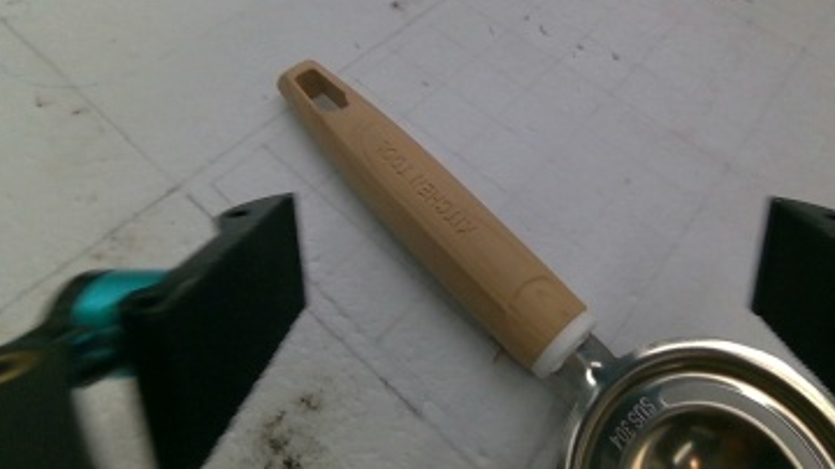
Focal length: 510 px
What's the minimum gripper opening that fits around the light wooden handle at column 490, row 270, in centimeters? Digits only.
2.1
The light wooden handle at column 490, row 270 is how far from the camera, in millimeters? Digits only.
124
